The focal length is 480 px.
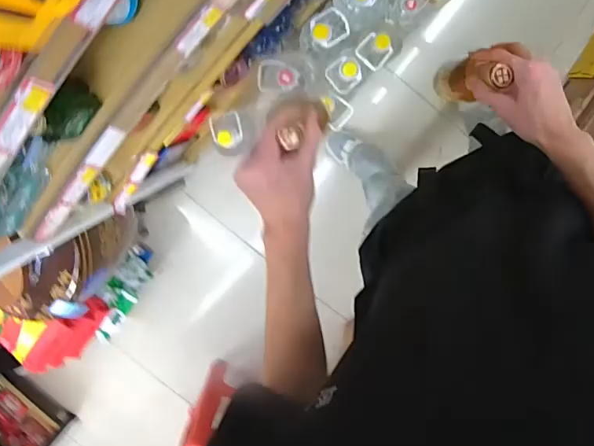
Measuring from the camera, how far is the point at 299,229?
555 millimetres

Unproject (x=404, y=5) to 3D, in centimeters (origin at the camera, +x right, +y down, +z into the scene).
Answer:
(32.2, -62.7, 128.6)

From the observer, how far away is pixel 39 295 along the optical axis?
3.213 ft

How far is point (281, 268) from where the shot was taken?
55.6cm

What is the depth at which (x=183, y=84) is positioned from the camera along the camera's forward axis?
0.963m

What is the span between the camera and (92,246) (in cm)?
104.8

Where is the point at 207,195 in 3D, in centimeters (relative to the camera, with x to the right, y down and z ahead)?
(-30.6, -9.2, 164.2)

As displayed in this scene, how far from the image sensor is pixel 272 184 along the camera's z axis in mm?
529

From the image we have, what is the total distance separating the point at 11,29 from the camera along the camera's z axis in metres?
0.327

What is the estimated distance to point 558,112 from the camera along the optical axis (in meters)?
0.471

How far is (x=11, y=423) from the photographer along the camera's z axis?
1.704 m
